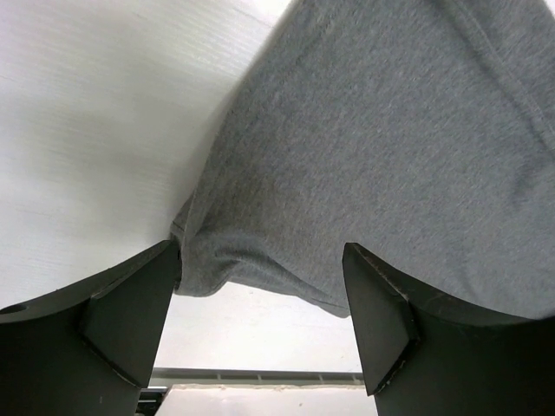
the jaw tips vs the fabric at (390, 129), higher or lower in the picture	lower
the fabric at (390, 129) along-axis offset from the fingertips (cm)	9
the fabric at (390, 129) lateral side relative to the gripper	right
